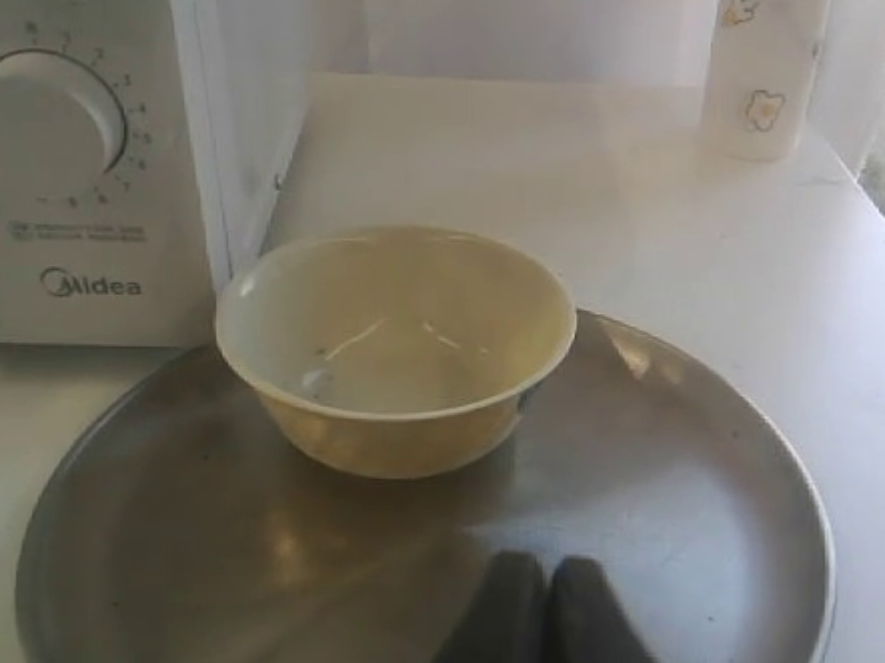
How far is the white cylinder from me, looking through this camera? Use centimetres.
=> 60.8 cm
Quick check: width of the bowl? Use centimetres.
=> 12.2 cm
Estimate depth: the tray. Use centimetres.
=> 31.7 cm
